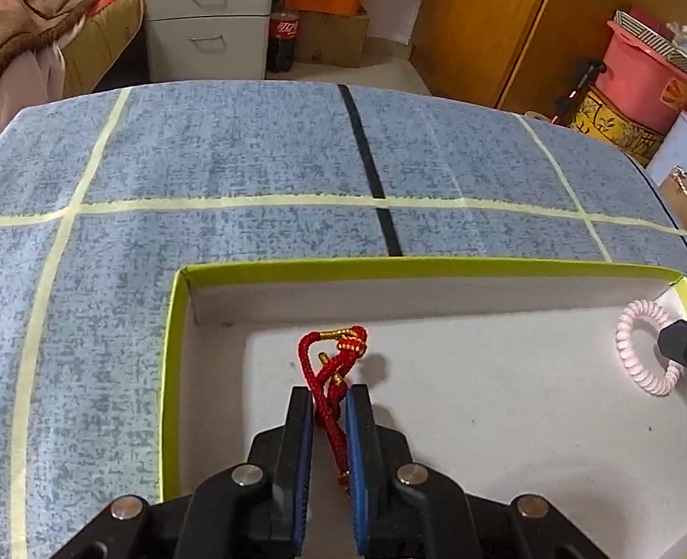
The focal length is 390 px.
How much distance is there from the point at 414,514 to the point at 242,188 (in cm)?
16.3

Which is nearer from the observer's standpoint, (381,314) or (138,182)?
(381,314)

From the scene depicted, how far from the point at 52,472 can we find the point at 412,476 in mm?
117

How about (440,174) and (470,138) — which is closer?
(440,174)

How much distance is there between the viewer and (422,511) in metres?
0.06

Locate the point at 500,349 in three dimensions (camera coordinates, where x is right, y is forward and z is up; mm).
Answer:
(67, 156, -29)

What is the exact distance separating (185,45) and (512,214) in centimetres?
117.1

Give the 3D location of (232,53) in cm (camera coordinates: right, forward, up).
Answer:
(-33.7, 104.5, 70.8)

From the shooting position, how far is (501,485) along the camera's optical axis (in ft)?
0.40

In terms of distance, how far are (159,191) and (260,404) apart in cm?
11.6

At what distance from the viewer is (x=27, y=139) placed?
0.597 ft

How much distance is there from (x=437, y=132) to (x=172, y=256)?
185mm

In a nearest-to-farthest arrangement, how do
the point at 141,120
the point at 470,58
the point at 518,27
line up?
the point at 141,120
the point at 518,27
the point at 470,58

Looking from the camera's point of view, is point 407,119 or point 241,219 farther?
point 407,119

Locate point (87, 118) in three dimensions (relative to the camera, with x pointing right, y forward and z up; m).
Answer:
(-0.165, 0.201, 0.108)

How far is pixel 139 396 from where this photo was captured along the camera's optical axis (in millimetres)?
118

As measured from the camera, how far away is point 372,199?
0.643ft

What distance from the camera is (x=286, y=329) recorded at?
0.14 meters

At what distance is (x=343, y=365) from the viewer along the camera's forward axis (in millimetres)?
126

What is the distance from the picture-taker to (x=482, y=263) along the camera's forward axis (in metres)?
0.14

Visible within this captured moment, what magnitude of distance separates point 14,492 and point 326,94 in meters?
0.28

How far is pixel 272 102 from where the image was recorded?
0.765 ft

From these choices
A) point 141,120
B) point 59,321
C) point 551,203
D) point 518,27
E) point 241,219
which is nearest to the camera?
point 59,321
